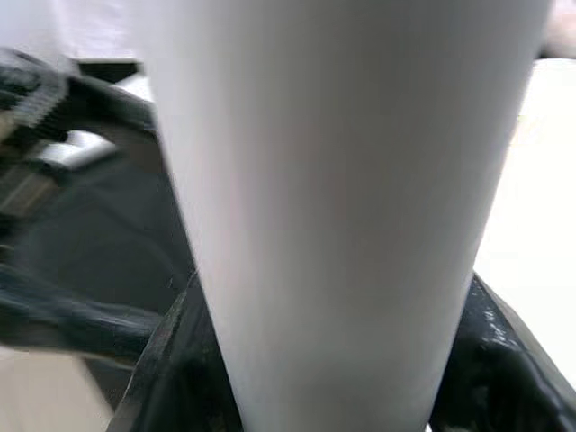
What's the depth to the leg at (x=343, y=179)?
1.8 inches.
What's the depth to the spot at (x=217, y=321)?
2.3 inches.
What's the depth to the spot at (x=459, y=45)?
1.6 inches.
What's the depth to the spot at (x=221, y=370)?
2.3 inches.
What's the depth to the spot at (x=439, y=404)?
2.4 inches.
